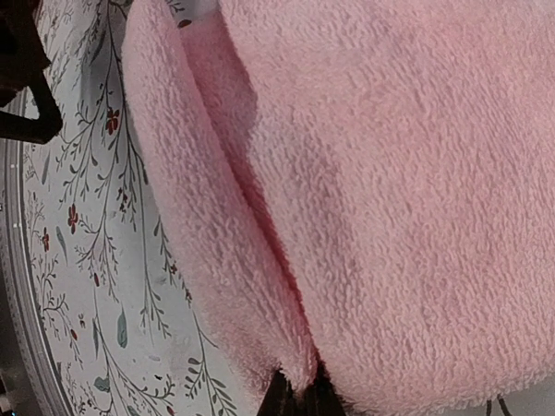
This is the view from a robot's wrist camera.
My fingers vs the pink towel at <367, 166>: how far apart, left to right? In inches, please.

right 0.7 in

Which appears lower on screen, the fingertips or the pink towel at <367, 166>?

the fingertips

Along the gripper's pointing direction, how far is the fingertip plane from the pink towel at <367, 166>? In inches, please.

about 0.7 in

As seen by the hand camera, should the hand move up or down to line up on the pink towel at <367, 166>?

up

